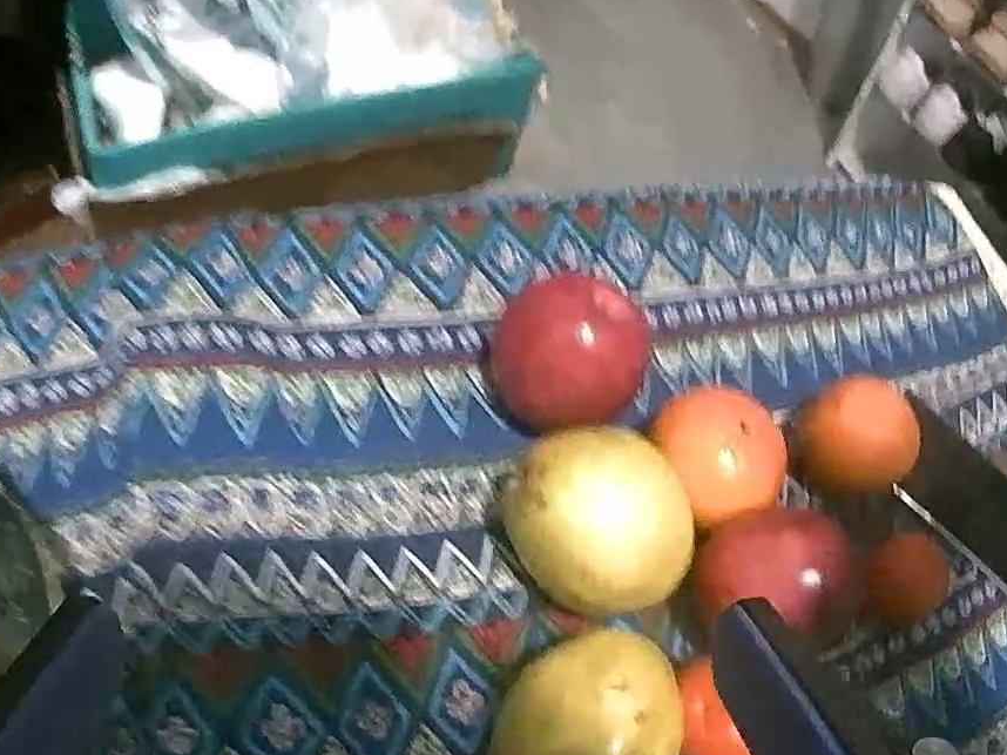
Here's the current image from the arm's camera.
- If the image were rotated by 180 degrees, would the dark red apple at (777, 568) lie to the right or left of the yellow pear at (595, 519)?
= left
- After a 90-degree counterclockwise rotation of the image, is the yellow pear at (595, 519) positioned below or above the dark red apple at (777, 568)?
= below
